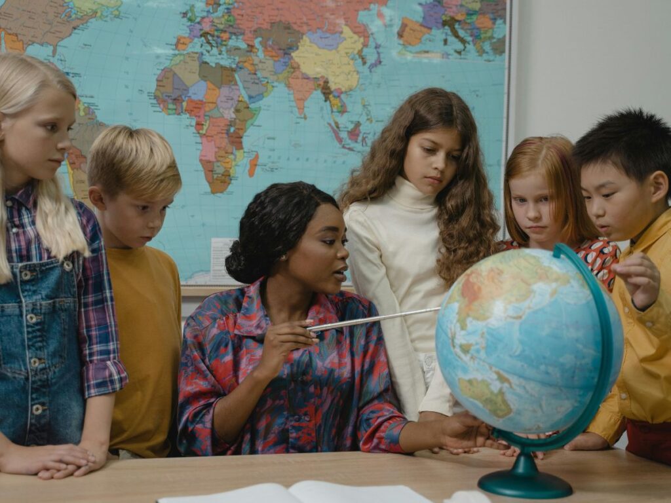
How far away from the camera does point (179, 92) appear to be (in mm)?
2805

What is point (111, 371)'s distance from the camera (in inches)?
61.6

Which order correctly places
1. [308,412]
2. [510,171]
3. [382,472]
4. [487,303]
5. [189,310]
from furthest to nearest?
[189,310] > [510,171] > [308,412] > [382,472] > [487,303]

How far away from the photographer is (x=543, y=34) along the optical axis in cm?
317

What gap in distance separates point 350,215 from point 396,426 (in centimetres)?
66

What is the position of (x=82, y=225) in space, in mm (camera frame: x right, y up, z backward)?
(-538, 55, -1586)

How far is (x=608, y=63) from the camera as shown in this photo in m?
3.23

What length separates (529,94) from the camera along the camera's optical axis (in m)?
3.19

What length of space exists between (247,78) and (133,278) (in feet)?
4.12

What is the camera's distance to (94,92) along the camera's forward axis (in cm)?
272

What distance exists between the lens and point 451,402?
1856 millimetres

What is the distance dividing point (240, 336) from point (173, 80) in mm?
1388

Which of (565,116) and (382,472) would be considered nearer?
(382,472)

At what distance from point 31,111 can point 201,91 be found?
54.5 inches

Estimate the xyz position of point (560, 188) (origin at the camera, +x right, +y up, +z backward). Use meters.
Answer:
(0.61, 0.17, -2.02)

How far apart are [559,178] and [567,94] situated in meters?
1.31

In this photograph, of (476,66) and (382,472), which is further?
(476,66)

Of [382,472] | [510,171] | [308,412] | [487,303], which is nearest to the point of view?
[487,303]

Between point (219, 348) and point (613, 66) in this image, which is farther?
point (613, 66)

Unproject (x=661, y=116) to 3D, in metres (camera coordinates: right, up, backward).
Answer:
(1.42, 0.59, -3.25)

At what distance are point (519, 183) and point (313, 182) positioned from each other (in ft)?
3.63

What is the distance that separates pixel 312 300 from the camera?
1884mm

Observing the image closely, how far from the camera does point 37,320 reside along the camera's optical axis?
1.46m
